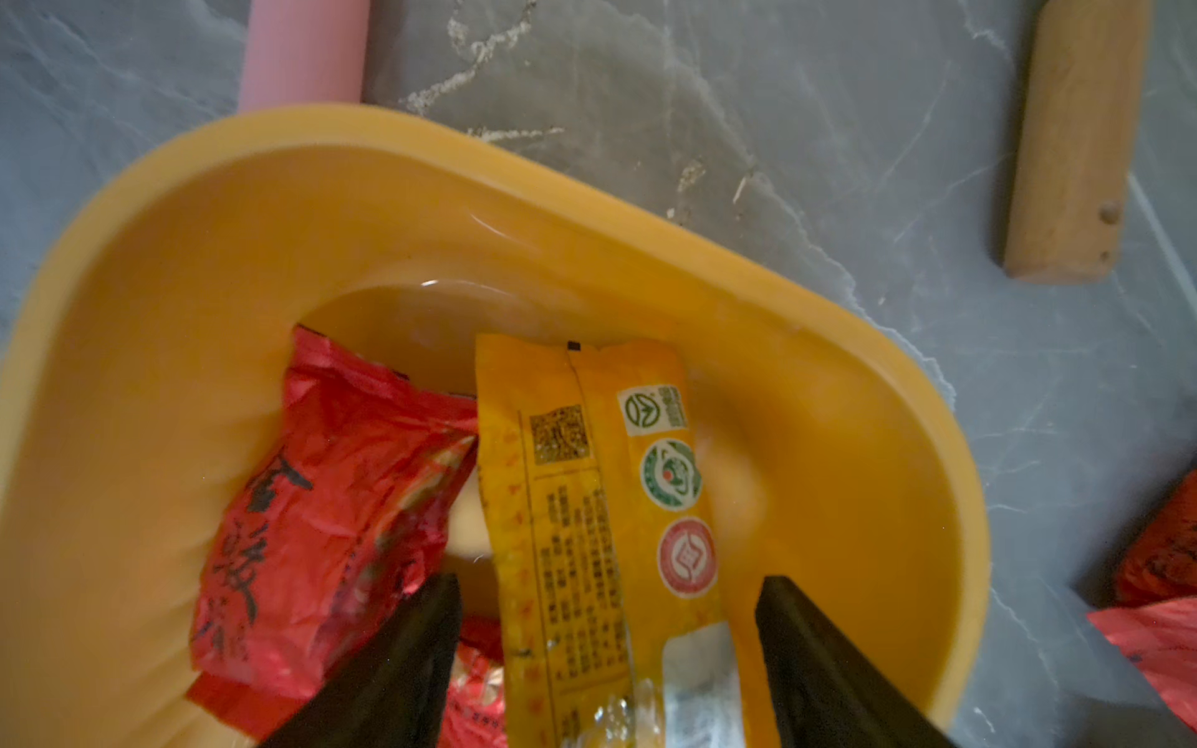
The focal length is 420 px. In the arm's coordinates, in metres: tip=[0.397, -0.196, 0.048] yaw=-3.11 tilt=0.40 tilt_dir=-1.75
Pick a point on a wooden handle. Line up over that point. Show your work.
Wooden handle: pixel (1091, 37)
Where the gripper would land: (600, 599)
Gap right in the picture: about 0.144 m
Gap up in the picture: about 0.135 m
Picture right, in the arm's axes = (cos(yaw), sin(yaw)) = (cos(-3.11), sin(-3.11)) = (-1.000, -0.032)
Picture up, in the arm's axes = (-sin(yaw), cos(yaw)) = (0.032, -1.000)
Move = gap right * picture right + gap up * picture up = 0.144 * (-1.000, -0.032) + 0.135 * (0.032, -1.000) = (-0.140, -0.140) m
New position = tip + move = (0.397, -0.196) + (-0.140, -0.140) = (0.257, -0.336) m
Length of the move = sqrt((-0.140)^2 + (-0.140)^2) = 0.198 m
Lined up to begin with (within 0.02 m)? 0.198 >= 0.02, so no
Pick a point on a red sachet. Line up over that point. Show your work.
Red sachet: pixel (334, 528)
Where the gripper would land: (600, 599)
Gap right in the picture: about -0.059 m
Gap up in the picture: about 0.017 m
Picture right, in the arm's axes = (cos(yaw), sin(yaw)) = (cos(-3.11), sin(-3.11)) = (-1.000, -0.032)
Picture up, in the arm's axes = (-sin(yaw), cos(yaw)) = (0.032, -1.000)
Move = gap right * picture right + gap up * picture up = -0.059 * (-1.000, -0.032) + 0.017 * (0.032, -1.000) = (0.060, -0.015) m
New position = tip + move = (0.397, -0.196) + (0.060, -0.015) = (0.457, -0.211) m
Length of the move = sqrt(0.060^2 + (-0.015)^2) = 0.062 m
Lined up to begin with (within 0.02 m)? 0.062 >= 0.02, so no
